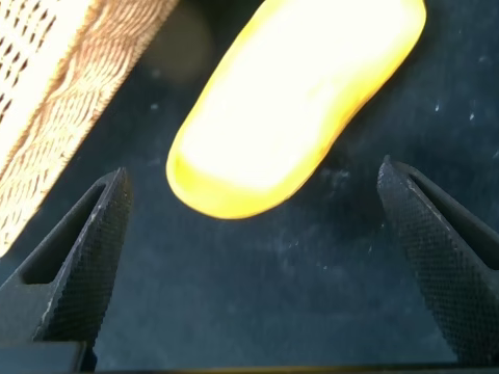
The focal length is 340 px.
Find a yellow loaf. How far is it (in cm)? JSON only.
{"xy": [318, 51], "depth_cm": 11.2}
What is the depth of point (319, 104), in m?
0.12
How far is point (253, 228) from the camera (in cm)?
19.4
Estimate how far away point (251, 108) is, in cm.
12.2
